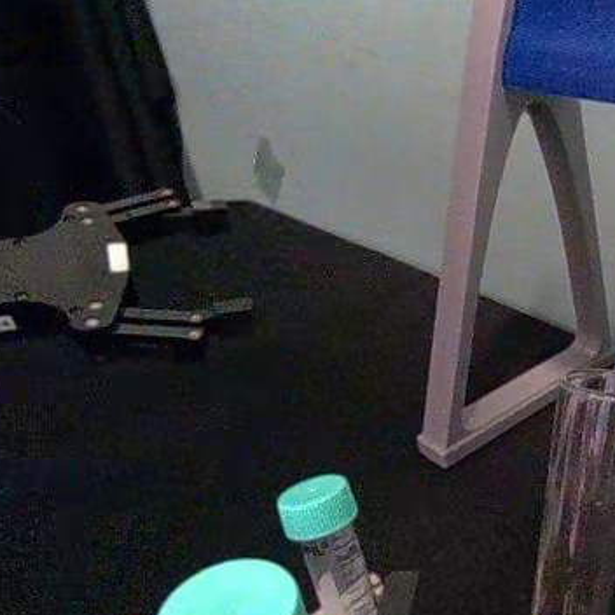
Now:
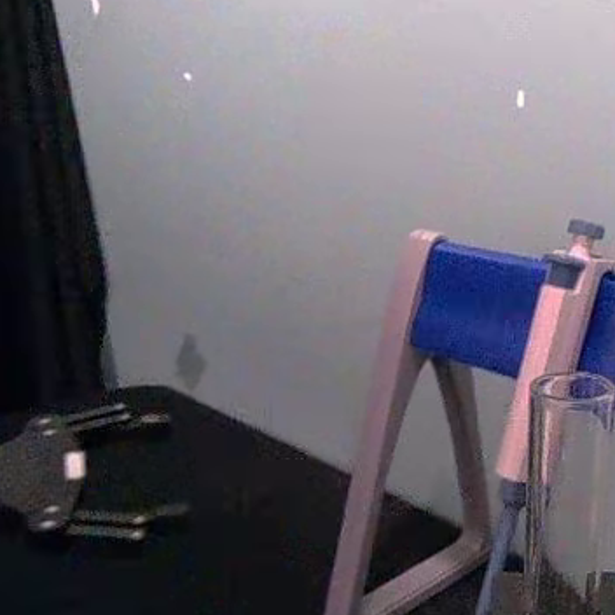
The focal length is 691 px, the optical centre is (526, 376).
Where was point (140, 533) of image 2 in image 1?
[199, 333]
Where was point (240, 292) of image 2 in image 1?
[307, 78]
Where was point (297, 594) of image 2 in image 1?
[393, 406]
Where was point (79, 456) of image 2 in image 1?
[123, 248]
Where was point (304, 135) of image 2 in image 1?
out of view
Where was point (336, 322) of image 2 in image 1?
[415, 99]
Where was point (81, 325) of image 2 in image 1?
[156, 140]
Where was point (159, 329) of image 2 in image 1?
[232, 136]
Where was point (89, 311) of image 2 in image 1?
[162, 124]
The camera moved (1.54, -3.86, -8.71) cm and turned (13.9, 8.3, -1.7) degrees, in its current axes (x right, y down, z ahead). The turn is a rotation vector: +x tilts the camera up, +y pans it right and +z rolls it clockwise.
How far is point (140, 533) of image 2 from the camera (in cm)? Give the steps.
Same point in image 1: (199, 333)
Lens distortion: small
Without the rotation = (199, 333) rotated by (-13.9, -8.3, 1.7) degrees = (60, 494)
Shift in x = 60 − 140 = -80 px
Pixels from centre = 60 − 526 = -466 px
Depth = (focal length × move right − pixels from centre × move ahead) ÷ shift = (691 × 1.54 − (-466) × (-8.71)) ÷ (-80) = (1064.14 − 4058.86) ÷ (-80) = -2994.72 ÷ (-80) = 37.4 cm
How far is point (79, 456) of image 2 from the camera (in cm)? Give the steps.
Same point in image 1: (123, 248)
Lens distortion: small
Without the rotation = (123, 248) rotated by (-13.9, -8.3, 1.7) degrees = (-13, 399)
Shift in x = -13 − 79 = -92 px
Pixels from centre = -13 − 526 = -539 px
Depth = (focal length × move right − pixels from centre × move ahead) ÷ shift = (691 × 1.54 − (-539) × (-8.71)) ÷ (-92) = (1064.14 − 4694.69) ÷ (-92) = -3630.55 ÷ (-92) = 39.5 cm
